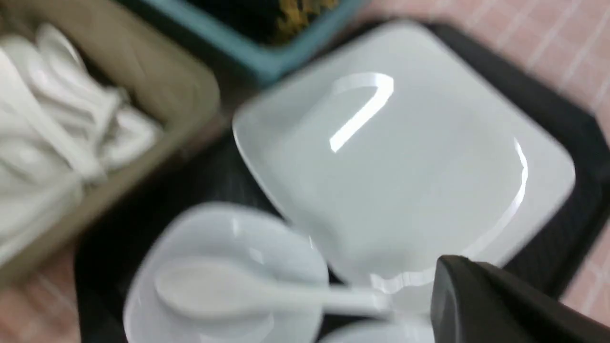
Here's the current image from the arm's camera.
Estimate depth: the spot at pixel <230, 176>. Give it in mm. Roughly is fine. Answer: 346 mm
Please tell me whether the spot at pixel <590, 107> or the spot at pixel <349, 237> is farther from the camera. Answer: The spot at pixel <590, 107>
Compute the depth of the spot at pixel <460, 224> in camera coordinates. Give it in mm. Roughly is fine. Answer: 356 mm
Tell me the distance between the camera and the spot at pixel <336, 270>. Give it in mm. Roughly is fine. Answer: 322 mm
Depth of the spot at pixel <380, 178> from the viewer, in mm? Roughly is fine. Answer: 364 mm
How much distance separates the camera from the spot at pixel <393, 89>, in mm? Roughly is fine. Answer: 404 mm
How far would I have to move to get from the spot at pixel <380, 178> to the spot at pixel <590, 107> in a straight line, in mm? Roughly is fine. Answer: 224 mm
